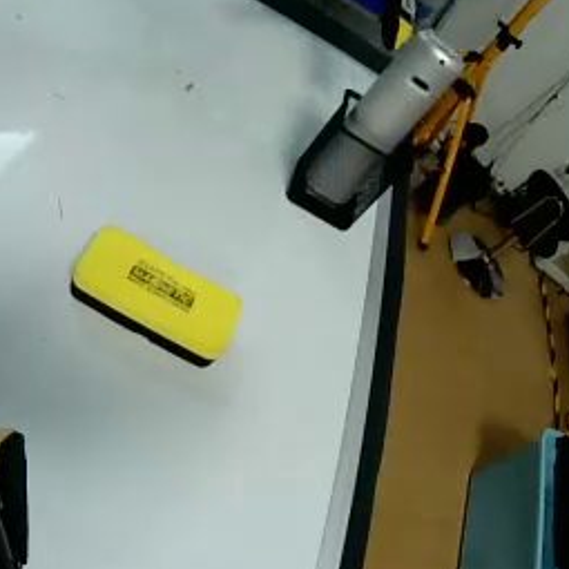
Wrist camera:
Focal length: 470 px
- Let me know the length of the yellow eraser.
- Approximately 4.4 inches
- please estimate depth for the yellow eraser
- Approximately 11.4 inches
